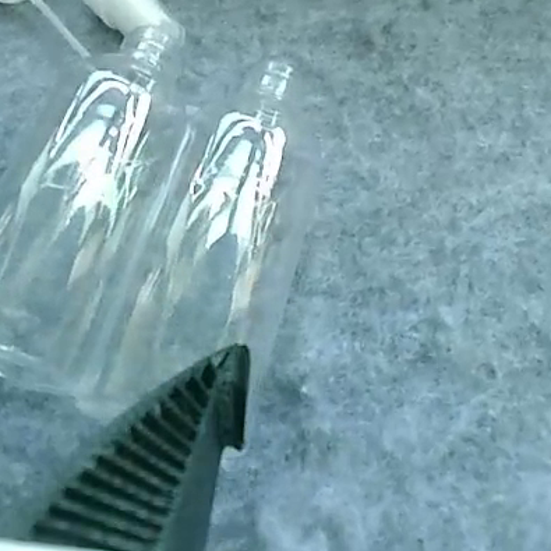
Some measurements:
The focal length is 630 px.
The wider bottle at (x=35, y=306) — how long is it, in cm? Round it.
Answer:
12 centimetres
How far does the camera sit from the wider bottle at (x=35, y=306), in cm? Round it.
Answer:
18 centimetres
